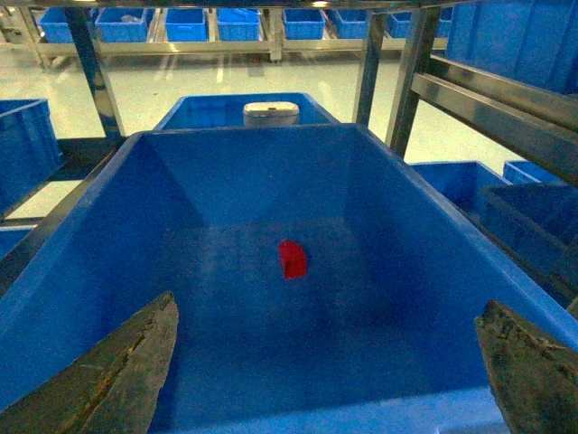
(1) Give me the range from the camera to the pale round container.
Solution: 84.3 cm
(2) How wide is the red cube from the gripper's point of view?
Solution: 4.0 cm
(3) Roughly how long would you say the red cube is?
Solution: 5.6 cm
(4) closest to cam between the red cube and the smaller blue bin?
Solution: the red cube
